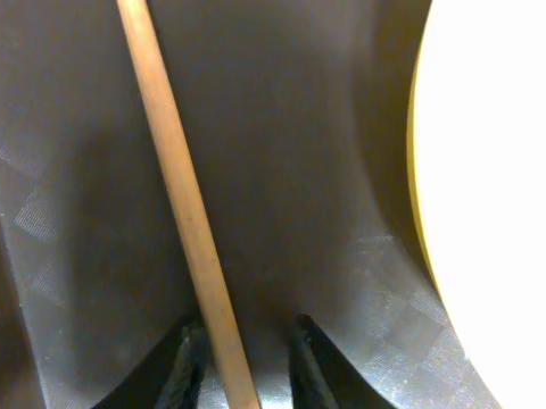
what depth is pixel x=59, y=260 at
The camera is 0.088 metres from pixel x=59, y=260.
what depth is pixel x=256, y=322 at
The camera is 0.095 metres from pixel x=256, y=322.
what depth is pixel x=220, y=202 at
The camera is 0.093 metres from pixel x=220, y=202.
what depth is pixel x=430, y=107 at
The camera is 0.082 metres from pixel x=430, y=107.
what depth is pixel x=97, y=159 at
The camera is 0.088 metres from pixel x=97, y=159.
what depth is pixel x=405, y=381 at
The camera is 0.101 metres from pixel x=405, y=381.
